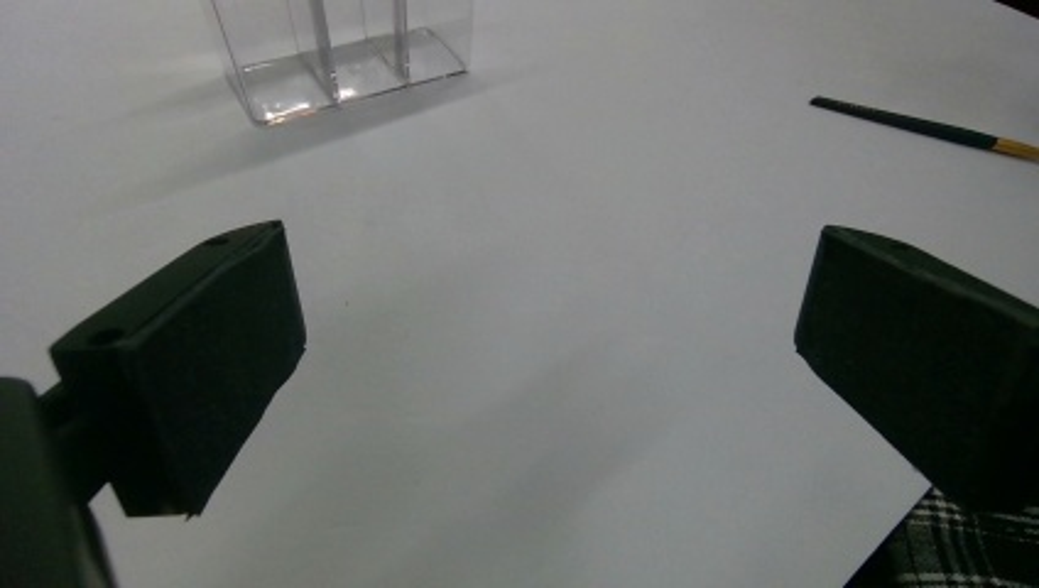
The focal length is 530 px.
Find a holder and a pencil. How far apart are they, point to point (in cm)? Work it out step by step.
Holder: at (319, 55), depth ≈ 25.7 cm
Pencil: at (942, 131), depth ≈ 32.8 cm
Gap across the image ≈ 36.0 cm
Depth gap = 32.8 - 25.7 = 7.1 cm
Straight-line distance = √(gap across the image² + depth gap²) = √(36.0² + 7.1²) = 36.7 cm
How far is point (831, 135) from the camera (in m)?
0.317
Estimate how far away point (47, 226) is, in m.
0.215
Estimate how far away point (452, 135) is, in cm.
28.0
